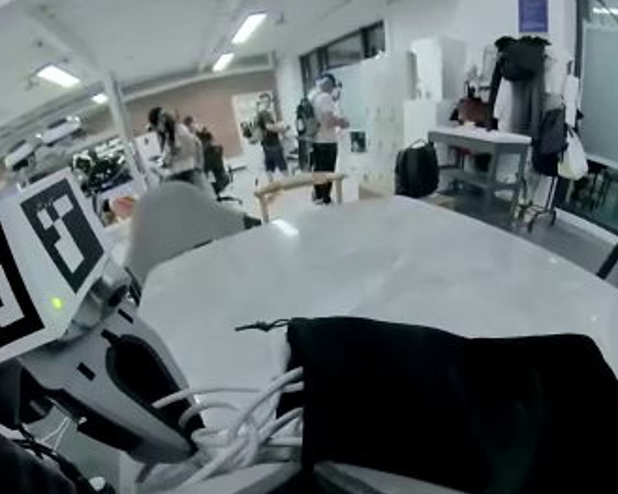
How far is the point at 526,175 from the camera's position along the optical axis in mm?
2188

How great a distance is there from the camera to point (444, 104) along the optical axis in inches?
106.49

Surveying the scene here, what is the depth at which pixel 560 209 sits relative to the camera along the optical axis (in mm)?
2322

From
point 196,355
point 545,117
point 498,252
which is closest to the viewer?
point 196,355

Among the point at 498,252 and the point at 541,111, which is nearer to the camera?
the point at 498,252

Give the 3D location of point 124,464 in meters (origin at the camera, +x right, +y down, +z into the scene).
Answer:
(-0.173, 0.186, 0.180)

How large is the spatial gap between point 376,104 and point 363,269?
368.6 centimetres

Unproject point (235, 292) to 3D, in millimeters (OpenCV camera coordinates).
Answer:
(-110, 64, 414)

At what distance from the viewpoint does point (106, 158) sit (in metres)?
2.04

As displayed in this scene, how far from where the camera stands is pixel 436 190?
2342 mm

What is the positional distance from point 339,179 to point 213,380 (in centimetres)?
111.1

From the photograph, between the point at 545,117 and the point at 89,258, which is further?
the point at 545,117

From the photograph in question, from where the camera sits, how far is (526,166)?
211.3 cm

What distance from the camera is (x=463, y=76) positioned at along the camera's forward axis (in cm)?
263.9

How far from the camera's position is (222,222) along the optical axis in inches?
41.82

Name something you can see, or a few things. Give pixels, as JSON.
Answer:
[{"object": "cord", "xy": [228, 419]}, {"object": "bag", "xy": [483, 399]}]

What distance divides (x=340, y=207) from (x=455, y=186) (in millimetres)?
2094

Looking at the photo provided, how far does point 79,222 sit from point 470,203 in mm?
2562
